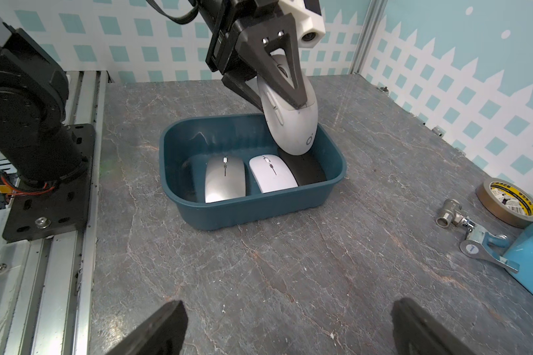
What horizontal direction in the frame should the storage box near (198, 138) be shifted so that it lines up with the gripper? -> right
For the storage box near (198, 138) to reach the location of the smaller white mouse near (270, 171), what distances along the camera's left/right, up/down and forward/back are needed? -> 11.8 cm to the right, 5.0 cm down and 1.0 cm back
